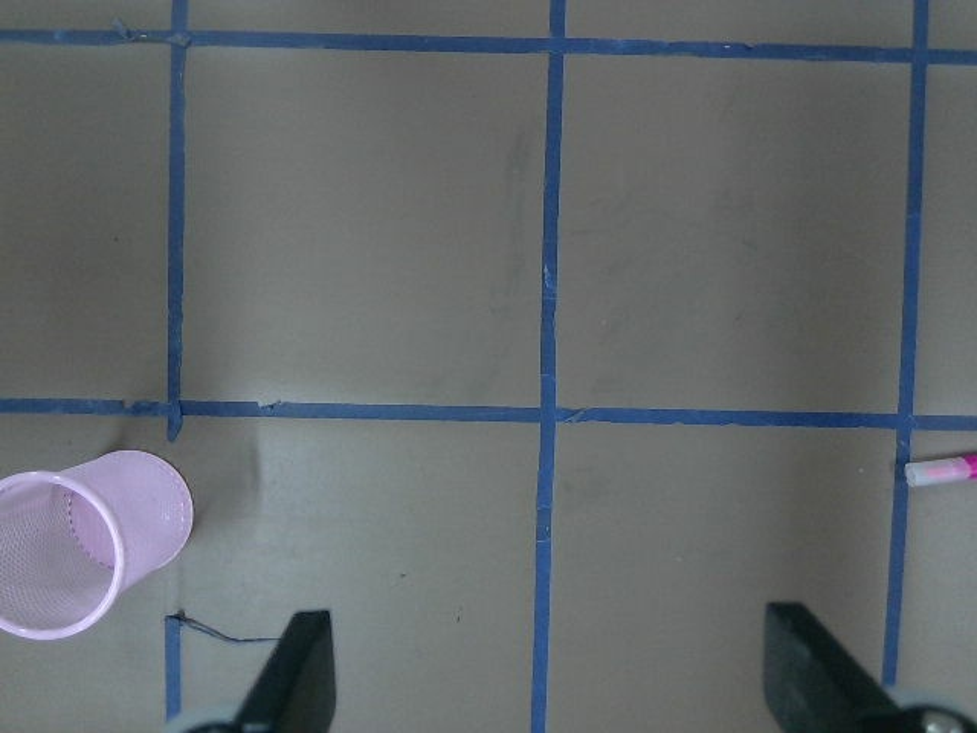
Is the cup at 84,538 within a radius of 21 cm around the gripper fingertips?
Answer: no
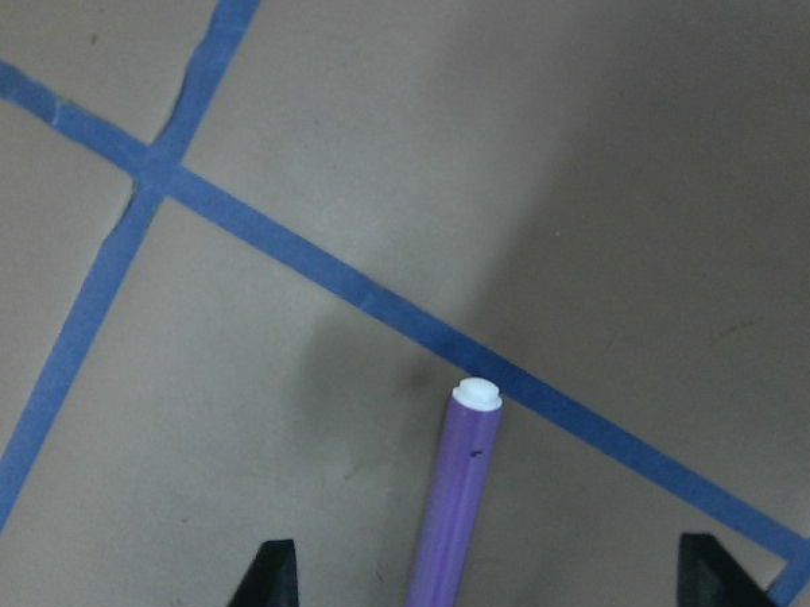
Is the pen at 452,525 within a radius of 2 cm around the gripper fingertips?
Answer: no
